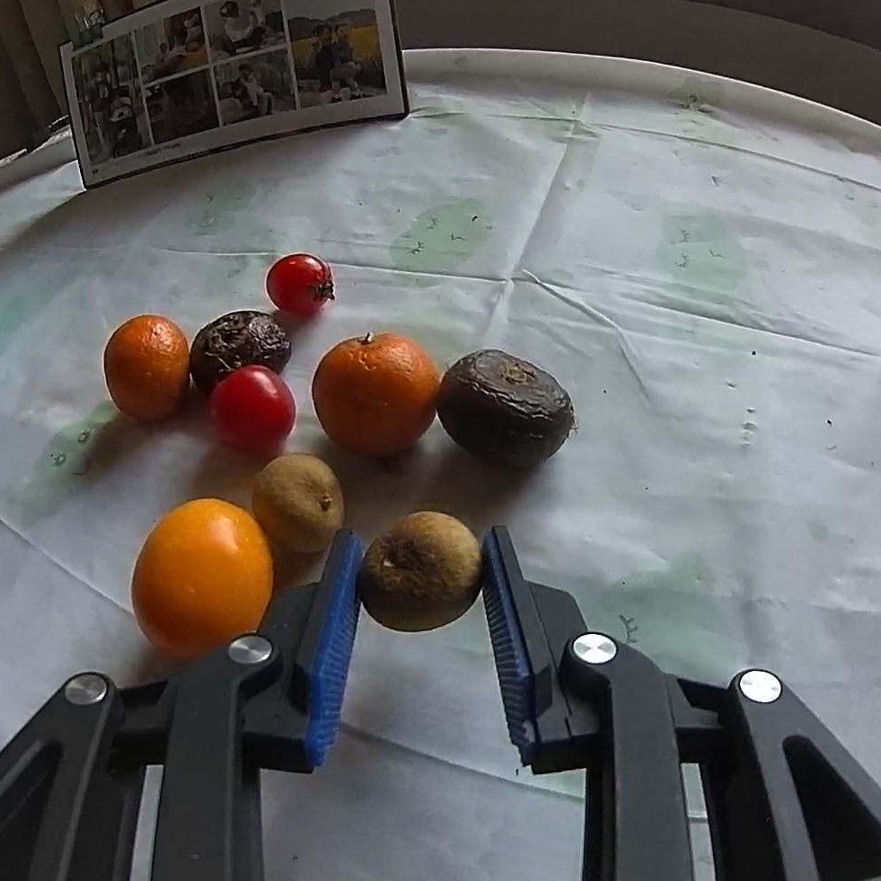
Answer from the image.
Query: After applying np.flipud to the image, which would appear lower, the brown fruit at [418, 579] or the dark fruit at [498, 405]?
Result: the dark fruit
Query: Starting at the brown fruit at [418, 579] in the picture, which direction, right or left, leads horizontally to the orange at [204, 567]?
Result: left
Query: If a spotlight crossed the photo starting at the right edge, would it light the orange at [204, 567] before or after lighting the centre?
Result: after
